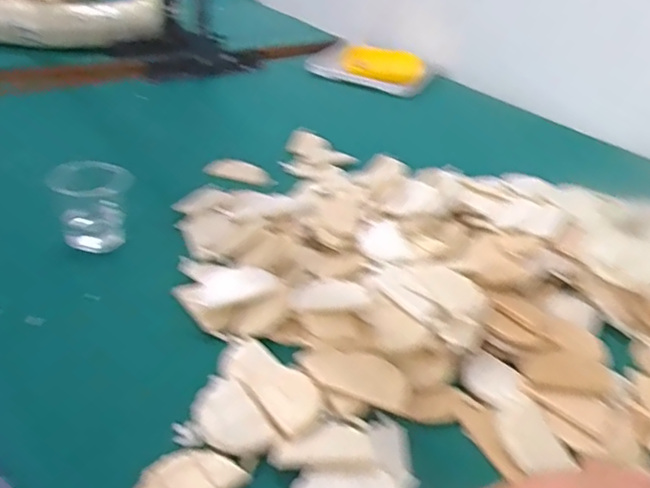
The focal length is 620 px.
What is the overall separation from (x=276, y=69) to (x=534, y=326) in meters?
0.795

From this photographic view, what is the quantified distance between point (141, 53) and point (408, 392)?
0.980 metres

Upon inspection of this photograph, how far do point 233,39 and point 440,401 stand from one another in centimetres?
104.5

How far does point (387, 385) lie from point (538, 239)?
25.6 centimetres

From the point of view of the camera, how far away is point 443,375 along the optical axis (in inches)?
20.12

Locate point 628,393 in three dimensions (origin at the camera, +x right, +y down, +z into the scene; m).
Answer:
(0.242, 0.118, 0.509)

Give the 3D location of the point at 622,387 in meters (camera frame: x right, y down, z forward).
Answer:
(0.240, 0.114, 0.514)

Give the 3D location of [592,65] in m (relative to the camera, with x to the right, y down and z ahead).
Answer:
(0.537, -0.360, 1.226)

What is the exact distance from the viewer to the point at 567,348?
53.7cm

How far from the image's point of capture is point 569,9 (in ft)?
3.979

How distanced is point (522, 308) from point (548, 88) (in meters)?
0.876

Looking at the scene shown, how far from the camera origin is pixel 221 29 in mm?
1275

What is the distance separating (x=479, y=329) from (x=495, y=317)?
0.075 ft

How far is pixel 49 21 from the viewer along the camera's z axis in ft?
3.947

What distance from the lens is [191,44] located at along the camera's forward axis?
125.4cm

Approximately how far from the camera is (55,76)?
3.767 feet

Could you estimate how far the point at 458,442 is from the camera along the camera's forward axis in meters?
0.477

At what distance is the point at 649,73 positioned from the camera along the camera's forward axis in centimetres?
117.2
